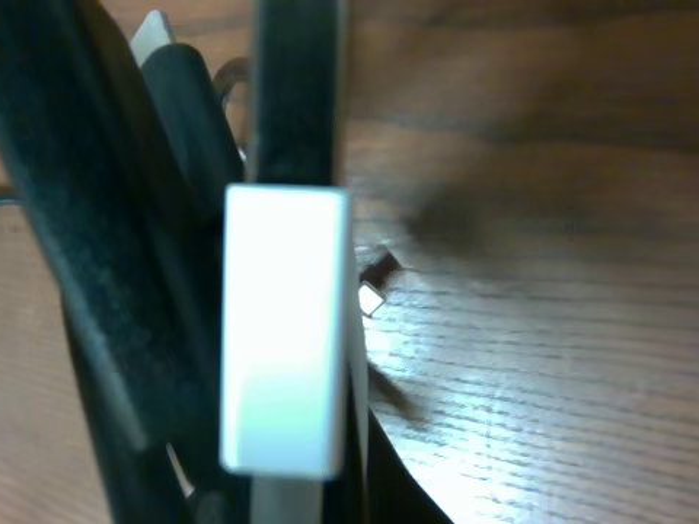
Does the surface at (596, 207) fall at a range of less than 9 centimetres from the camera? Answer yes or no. no
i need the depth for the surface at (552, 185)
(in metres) approx. 0.121 metres
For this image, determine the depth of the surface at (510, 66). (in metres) approx. 0.117 metres
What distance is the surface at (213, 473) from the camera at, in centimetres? approx. 6.5 centimetres
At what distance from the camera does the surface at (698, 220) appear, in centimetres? approx. 11.4 centimetres
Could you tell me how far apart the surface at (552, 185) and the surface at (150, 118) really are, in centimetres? approx. 9.6 centimetres
